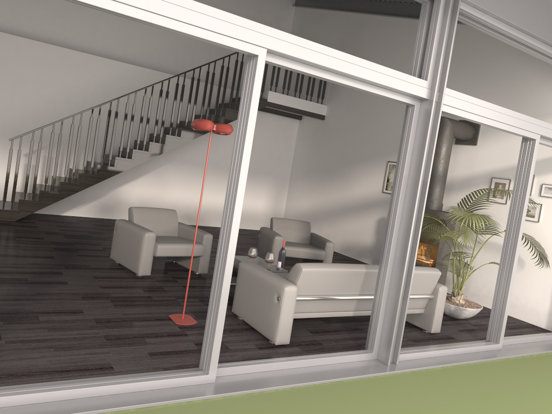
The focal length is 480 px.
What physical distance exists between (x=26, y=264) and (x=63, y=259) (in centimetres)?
51

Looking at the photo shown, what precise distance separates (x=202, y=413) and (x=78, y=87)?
743cm

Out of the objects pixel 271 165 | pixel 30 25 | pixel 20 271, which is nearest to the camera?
pixel 20 271

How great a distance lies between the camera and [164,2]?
2668mm

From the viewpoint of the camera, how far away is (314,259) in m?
6.87

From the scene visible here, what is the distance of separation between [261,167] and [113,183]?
10.8 feet

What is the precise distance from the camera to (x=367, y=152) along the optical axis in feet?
30.2

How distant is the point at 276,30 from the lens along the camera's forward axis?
3.06 m

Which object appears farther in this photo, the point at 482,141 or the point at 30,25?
the point at 30,25

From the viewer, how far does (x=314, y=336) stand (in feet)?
14.5

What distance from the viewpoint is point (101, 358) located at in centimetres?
328

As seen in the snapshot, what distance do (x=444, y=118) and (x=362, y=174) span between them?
99.6 inches

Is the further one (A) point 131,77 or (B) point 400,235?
(A) point 131,77

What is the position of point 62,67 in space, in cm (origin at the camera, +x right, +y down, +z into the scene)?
(-381, -217, 852)

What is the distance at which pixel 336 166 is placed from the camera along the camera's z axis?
9933mm

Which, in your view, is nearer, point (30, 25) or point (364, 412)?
point (364, 412)

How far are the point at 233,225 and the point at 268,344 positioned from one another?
4.76 ft

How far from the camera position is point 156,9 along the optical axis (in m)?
2.65

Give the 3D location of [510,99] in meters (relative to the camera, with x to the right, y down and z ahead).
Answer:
(3.34, -1.27, 6.82)

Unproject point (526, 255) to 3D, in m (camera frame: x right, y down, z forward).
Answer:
(3.34, 0.89, 6.38)

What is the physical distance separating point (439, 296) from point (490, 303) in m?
2.24

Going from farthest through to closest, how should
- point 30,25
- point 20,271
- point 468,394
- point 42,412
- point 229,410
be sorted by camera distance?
point 30,25 → point 20,271 → point 468,394 → point 229,410 → point 42,412

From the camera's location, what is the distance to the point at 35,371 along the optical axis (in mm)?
2963
